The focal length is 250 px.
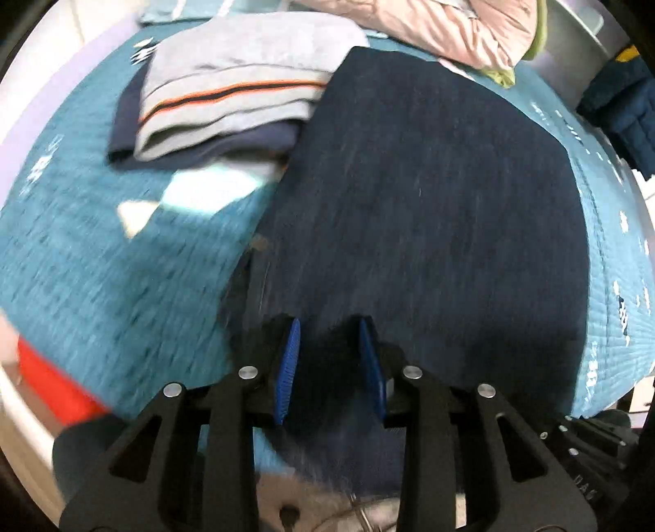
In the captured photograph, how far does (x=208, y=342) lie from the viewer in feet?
0.41

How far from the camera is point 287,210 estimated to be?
139 millimetres

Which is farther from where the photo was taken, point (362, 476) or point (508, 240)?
point (508, 240)

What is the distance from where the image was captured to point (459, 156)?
15.6cm

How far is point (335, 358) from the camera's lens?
126 mm

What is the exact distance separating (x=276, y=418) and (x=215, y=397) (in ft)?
0.07

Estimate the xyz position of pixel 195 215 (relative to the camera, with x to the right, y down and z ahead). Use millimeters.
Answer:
(-84, -31, 143)

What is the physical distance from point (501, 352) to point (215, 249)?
19.6 cm

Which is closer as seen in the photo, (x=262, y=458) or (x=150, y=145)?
(x=262, y=458)

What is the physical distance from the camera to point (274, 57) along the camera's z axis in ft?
0.52

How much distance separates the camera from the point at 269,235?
0.14 metres

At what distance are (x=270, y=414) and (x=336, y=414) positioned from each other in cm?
7.4

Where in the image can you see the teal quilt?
[102, 262]

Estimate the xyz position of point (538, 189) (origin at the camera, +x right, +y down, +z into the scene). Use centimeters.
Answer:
(17.8, -6.4, 15.0)

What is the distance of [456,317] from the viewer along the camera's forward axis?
0.14 metres

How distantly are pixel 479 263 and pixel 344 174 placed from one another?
0.10m

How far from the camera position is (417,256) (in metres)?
0.14

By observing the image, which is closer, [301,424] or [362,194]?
[301,424]
